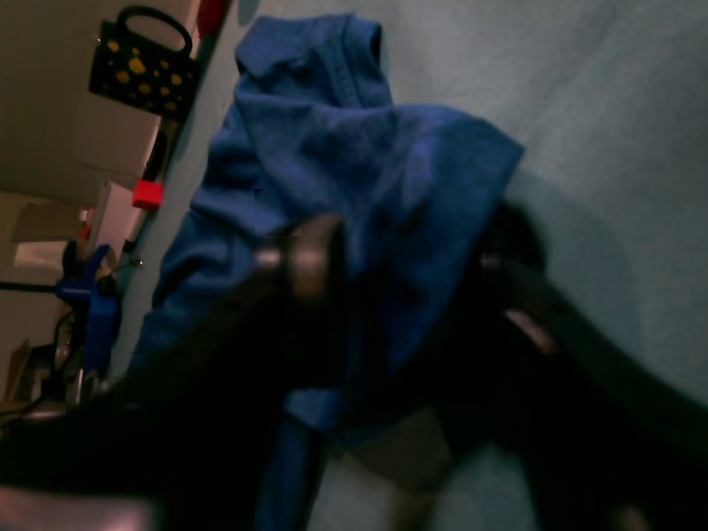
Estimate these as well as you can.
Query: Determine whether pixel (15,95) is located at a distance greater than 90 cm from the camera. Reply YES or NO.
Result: NO
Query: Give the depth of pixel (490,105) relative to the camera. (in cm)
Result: approx. 12.7 cm
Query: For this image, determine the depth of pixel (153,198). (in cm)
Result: approx. 55.8 cm
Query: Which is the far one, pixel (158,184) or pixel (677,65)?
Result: pixel (158,184)
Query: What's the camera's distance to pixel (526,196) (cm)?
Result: approx. 10.0 cm
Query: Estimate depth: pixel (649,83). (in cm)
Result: approx. 8.7 cm
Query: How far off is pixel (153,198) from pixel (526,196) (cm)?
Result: approx. 55.3 cm
